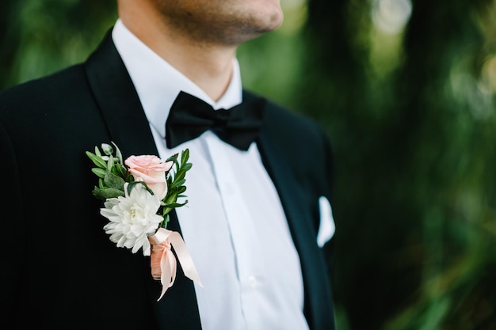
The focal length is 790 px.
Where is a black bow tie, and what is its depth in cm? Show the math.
Pixel: (214, 120)
Opposite edges: (165, 122), (261, 120)
Size in the image = √((261 − 165)² + (122 − 120)²) = 96 px
Physical size ≈ 10.2 cm
Distance from the camera = focal length × physical size ÷ size in the image = 790 × 10.2 ÷ 96 = 83.9 cm
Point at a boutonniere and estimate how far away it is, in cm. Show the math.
Pixel: (143, 207)
Opposite edges: (112, 142), (173, 282)
Size in the image = √((173 − 112)² + (282 − 142)²) = 153 px
Physical size ≈ 13.9 cm
Distance from the camera = focal length × physical size ÷ size in the image = 790 × 13.9 ÷ 153 = 71.8 cm
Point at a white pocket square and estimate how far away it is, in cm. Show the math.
Pixel: (325, 222)
Opposite edges: (322, 246), (325, 197)
Size in the image = √((325 − 322)² + (246 − 197)²) = 49 px
Physical size ≈ 5.9 cm
Distance from the camera = focal length × physical size ÷ size in the image = 790 × 5.9 ÷ 49 = 95.1 cm
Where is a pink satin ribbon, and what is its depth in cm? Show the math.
Pixel: (169, 259)
Opposite edges: (159, 228), (173, 283)
Size in the image = √((173 − 159)² + (283 − 228)²) = 57 px
Physical size ≈ 5.2 cm
Distance from the camera = focal length × physical size ÷ size in the image = 790 × 5.2 ÷ 57 = 72.1 cm
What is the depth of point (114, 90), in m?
0.796
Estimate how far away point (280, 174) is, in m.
0.899
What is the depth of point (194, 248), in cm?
78.1
